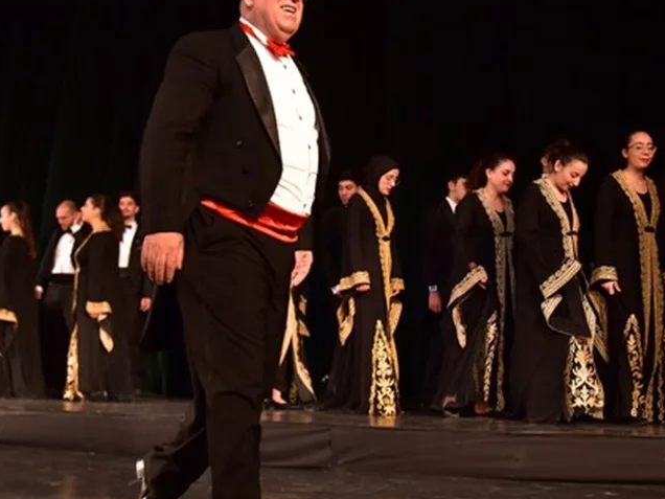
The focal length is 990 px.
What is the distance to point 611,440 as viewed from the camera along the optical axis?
12.9 feet

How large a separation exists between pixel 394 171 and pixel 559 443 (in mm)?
2449

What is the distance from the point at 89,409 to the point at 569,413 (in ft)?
8.50

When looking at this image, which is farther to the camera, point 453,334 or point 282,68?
point 453,334

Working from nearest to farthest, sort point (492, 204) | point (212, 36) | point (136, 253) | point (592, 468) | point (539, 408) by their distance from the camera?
point (212, 36) < point (592, 468) < point (539, 408) < point (492, 204) < point (136, 253)

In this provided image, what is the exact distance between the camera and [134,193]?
25.9 feet

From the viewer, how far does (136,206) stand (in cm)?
759

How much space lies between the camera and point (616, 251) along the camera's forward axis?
5.17 meters

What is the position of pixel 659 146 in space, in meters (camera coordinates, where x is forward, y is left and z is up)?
(6.71, -2.25, 0.71)

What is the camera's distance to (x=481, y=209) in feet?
19.4

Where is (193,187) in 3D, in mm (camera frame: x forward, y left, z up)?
(2354, 329, 148)

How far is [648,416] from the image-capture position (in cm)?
516

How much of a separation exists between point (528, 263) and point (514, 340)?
0.43 meters

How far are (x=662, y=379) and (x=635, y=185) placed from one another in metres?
1.06

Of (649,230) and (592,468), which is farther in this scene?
(649,230)

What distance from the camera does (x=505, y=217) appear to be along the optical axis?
5.95 metres

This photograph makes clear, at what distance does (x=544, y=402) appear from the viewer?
15.9 feet

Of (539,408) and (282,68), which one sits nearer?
(282,68)

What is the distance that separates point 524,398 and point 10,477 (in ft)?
8.02

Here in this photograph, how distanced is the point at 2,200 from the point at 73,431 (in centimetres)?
543

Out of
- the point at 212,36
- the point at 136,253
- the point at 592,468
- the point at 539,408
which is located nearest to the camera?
the point at 212,36

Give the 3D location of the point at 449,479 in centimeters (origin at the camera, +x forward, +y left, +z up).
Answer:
(407, -48, -93)

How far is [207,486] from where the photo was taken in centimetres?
370
